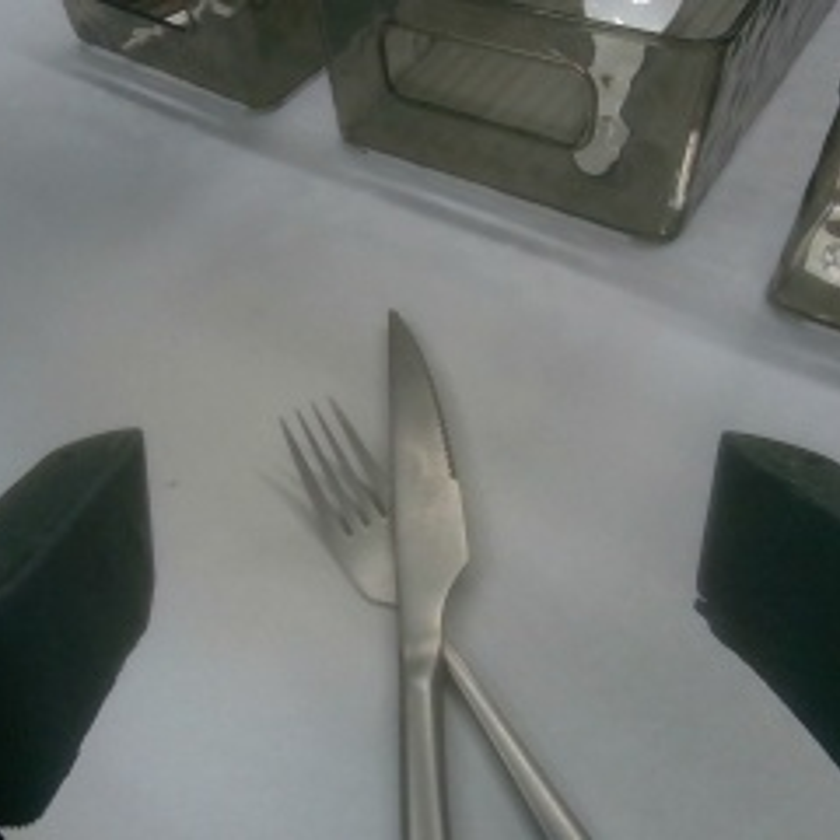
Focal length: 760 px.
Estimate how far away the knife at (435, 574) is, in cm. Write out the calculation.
Real size ~ 1.6 cm
Edge pixels: (397, 576), (457, 574)
Apparent size = sqrt((457 - 397)**2 + (576 - 574)**2) = 60 px
Distance from the camera = focal length * real size / apparent size = 760 * 1.6 / 60 = 20.3 cm
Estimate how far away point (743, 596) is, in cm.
8.9
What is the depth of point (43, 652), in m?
0.069
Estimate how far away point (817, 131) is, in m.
0.293
